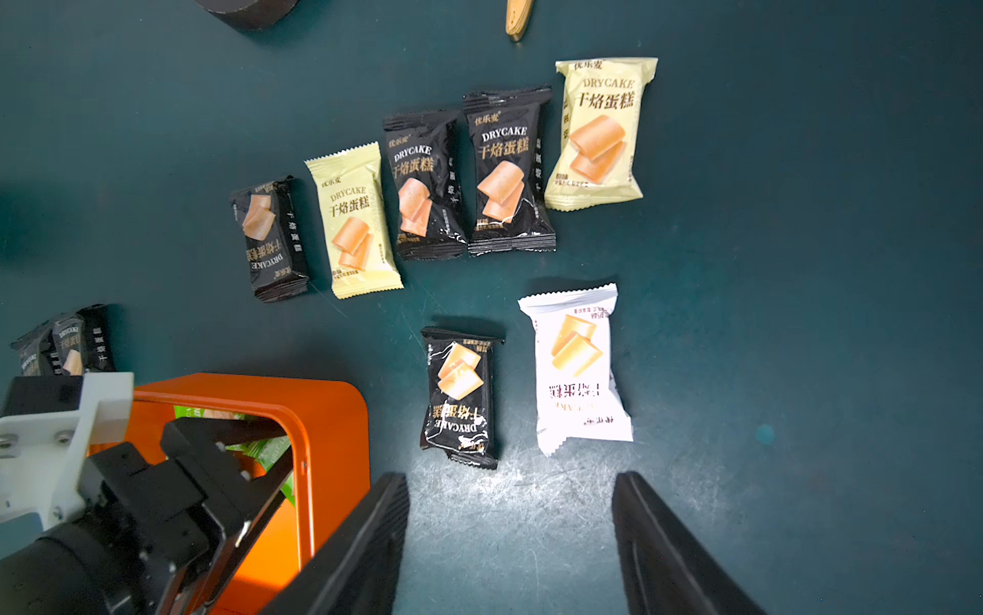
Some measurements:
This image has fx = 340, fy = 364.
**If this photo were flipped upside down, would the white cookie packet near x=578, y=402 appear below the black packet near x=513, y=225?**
no

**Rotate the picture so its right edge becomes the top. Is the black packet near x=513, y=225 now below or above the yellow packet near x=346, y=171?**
above

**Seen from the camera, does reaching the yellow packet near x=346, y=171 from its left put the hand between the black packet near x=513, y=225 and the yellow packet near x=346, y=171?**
no

